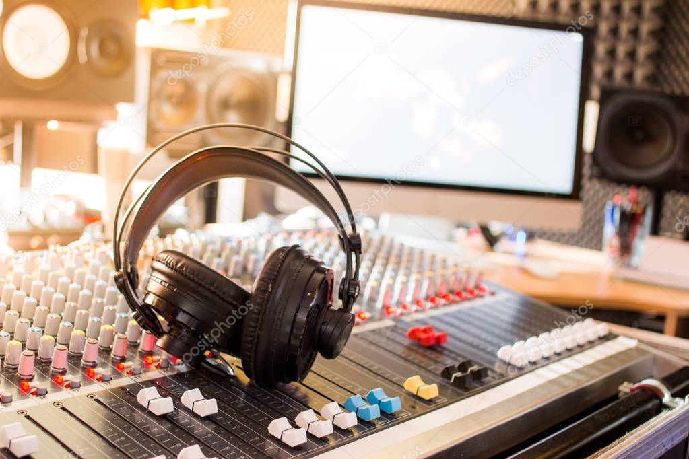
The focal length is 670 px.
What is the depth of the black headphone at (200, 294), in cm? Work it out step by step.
Opposite edges: (249, 124), (251, 381)
Real size across the view ≈ 27.1 cm
Size in pixels = sqrt((251 - 249)^2 + (381 - 124)^2) = 257 px
Depth = focal length * real size / size in pixels = 670 * 27.1 / 257 = 70.6 cm
